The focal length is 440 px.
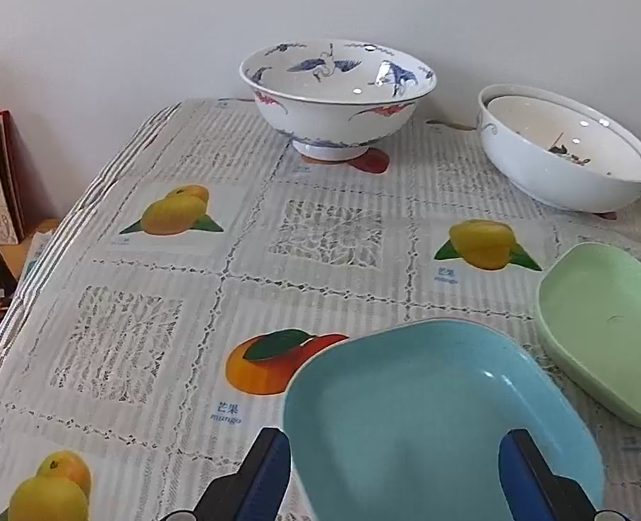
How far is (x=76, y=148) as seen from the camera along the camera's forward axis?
574 mm

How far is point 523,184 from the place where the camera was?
35.6cm

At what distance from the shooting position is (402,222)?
0.337 meters

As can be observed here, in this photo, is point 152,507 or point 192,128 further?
point 192,128

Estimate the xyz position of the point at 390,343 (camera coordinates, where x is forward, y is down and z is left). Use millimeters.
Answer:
(226, 44, -37)

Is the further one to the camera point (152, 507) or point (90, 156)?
point (90, 156)

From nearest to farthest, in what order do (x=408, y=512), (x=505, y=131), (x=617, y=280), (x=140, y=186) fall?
(x=408, y=512) < (x=617, y=280) < (x=505, y=131) < (x=140, y=186)

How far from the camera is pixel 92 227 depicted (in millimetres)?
333

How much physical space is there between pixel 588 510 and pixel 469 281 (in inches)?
9.34

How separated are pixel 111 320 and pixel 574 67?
21.30 inches

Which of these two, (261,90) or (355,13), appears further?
(355,13)

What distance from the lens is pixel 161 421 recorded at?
21.7cm

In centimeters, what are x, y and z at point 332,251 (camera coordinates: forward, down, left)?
(31.2, -0.7, -0.9)

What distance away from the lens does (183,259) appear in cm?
30.4

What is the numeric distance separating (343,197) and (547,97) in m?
0.288

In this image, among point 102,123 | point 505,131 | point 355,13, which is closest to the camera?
point 505,131

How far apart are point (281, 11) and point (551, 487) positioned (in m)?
0.507

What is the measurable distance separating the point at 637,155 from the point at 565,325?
24.8 cm

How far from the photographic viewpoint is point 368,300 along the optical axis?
281 mm

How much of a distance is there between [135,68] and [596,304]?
22.74 inches

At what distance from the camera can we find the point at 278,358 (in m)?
0.249

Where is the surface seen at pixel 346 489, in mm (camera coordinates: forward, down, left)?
(177, 102, -9)

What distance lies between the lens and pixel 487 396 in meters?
0.215
